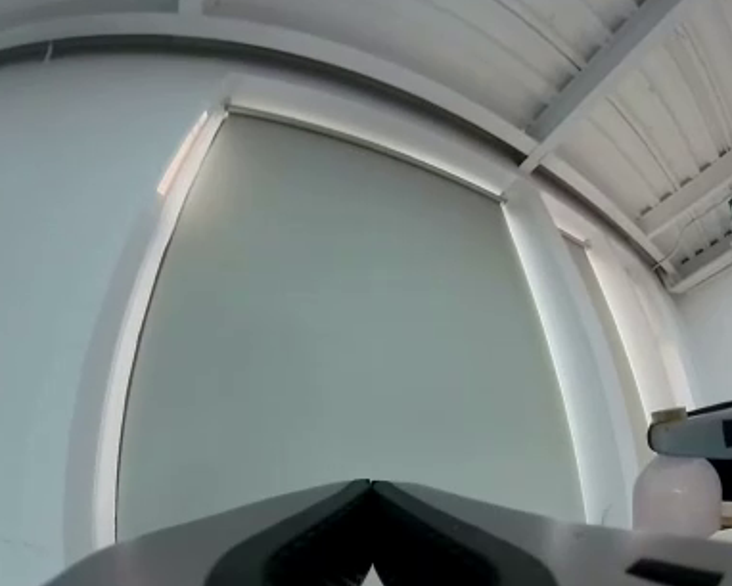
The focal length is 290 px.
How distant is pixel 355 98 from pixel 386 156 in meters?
0.304

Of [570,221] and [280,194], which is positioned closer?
[280,194]

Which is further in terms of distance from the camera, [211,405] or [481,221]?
[481,221]

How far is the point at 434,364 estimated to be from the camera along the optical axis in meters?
0.858

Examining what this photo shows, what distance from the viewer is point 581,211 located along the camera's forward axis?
1909 millimetres

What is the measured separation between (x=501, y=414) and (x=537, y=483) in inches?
11.79

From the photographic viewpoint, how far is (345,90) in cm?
124.6

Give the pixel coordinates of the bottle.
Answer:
(681, 495)

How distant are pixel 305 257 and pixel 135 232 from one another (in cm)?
46.4

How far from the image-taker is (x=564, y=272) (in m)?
1.264

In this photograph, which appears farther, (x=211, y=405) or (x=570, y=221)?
(x=570, y=221)

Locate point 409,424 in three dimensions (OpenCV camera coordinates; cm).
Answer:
(11.7, 35.4, 72.2)

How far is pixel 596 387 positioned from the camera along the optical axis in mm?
990

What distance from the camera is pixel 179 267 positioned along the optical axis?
2.324 feet

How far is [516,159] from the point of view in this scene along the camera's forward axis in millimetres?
1690

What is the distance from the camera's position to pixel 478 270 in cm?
120.9

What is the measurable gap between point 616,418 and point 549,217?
1.138m

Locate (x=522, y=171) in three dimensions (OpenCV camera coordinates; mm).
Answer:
(964, -789, 1659)
